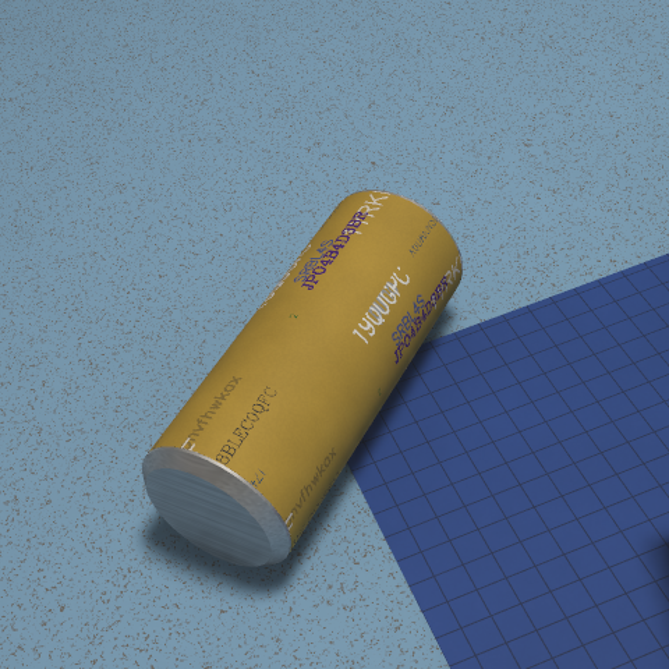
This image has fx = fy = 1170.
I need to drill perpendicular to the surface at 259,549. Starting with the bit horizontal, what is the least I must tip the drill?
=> 0 degrees
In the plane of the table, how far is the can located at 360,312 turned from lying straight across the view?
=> 62 degrees
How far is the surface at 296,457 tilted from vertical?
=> 35 degrees
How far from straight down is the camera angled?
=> 45 degrees
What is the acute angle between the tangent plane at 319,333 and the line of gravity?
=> 69 degrees
